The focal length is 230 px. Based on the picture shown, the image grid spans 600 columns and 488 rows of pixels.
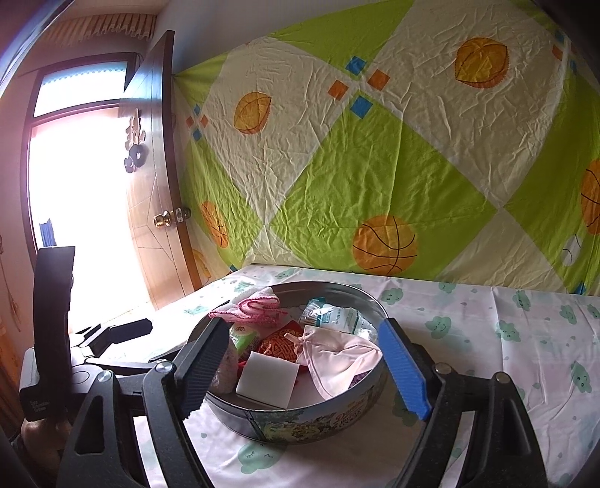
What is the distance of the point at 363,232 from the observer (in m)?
0.479

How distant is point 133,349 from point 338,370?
396mm

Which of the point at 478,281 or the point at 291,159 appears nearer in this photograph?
the point at 478,281

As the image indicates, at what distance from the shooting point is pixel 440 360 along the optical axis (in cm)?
24.6

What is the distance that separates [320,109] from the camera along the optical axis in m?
0.421

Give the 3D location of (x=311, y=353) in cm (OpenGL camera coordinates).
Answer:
(0.9, -10.8, -24.6)

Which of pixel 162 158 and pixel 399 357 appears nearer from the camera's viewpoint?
pixel 399 357

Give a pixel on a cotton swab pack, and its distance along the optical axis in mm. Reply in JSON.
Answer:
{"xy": [334, 317], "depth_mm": 303}

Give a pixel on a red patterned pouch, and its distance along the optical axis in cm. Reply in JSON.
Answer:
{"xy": [278, 344], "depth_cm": 27.9}

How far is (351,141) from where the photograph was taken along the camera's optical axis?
1.361 ft

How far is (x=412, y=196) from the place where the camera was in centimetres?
39.1

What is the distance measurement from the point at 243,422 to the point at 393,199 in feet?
1.413

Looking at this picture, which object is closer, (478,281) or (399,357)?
(399,357)

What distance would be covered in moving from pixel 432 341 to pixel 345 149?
0.389 meters

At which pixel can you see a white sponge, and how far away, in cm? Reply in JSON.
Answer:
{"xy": [268, 379], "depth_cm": 21.8}

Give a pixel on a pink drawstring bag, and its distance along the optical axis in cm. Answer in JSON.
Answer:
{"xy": [338, 357], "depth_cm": 23.5}

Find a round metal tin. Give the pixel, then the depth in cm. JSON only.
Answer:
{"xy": [349, 409], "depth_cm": 17.8}

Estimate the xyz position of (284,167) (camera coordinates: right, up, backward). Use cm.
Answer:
(-4.4, 21.8, -52.4)

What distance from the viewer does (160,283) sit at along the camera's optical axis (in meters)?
1.103

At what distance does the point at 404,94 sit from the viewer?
321mm

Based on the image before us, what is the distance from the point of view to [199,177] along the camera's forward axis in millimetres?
715

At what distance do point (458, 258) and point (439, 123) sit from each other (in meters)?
0.270

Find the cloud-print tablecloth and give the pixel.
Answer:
[525, 330]
